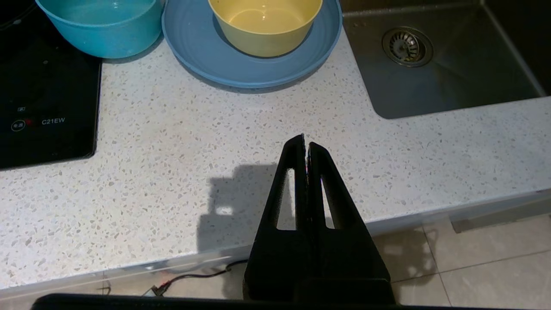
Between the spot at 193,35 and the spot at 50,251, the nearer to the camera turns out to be the spot at 50,251.
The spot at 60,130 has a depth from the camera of 26.5 centimeters.
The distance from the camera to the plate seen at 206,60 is 30.6 centimeters.
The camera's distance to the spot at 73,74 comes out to 29.3 centimeters.
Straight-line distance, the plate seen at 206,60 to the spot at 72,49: 15.1 centimeters.
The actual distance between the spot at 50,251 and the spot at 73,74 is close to 18.1 centimeters.
